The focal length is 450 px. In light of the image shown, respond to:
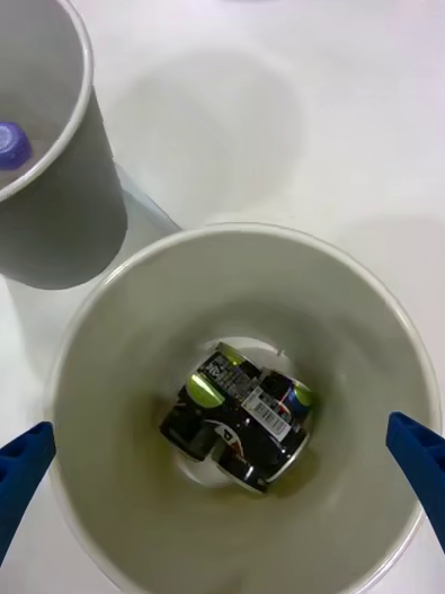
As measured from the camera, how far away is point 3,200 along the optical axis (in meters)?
0.271

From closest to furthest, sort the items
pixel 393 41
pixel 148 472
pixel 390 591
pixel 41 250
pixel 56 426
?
1. pixel 56 426
2. pixel 148 472
3. pixel 41 250
4. pixel 390 591
5. pixel 393 41

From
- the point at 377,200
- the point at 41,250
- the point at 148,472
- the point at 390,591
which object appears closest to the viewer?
the point at 148,472

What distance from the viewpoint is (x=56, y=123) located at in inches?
15.37

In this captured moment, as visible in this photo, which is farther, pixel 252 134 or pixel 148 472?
pixel 252 134

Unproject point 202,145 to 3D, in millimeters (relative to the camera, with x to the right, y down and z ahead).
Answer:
(-25, -182, 537)

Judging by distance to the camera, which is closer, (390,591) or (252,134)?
(390,591)

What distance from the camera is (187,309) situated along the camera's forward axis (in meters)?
0.349

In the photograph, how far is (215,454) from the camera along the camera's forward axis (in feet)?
1.359

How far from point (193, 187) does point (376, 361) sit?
0.324m

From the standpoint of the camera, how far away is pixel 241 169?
527 millimetres

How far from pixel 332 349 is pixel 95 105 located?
250 mm

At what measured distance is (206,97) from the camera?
557 millimetres

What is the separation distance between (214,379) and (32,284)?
0.766 ft

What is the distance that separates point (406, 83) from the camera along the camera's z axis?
556mm

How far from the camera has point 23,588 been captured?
40.7cm

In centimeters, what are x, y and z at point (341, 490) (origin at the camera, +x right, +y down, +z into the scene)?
(7.9, 12.8, 28.9)

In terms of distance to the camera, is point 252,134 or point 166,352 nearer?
point 166,352

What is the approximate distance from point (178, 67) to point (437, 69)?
32.9 centimetres

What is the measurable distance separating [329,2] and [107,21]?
300 millimetres

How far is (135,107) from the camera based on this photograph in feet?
1.825

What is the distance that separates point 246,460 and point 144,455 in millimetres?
81

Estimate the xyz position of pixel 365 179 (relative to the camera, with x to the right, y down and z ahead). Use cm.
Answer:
(16.6, -13.7, 51.8)
